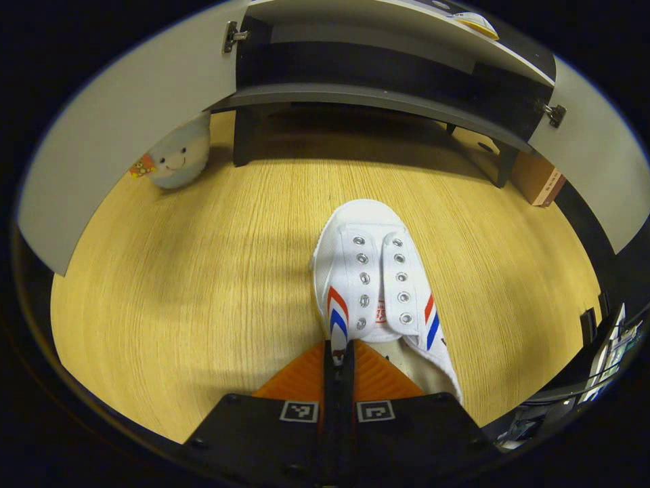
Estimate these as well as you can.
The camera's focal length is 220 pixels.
The distance between the lens and the floor at (189,271) is 19 cm.
The depth of the white sneaker at (372,285) is 14 cm.
The depth of the spot at pixel (319,338) is 17 cm.
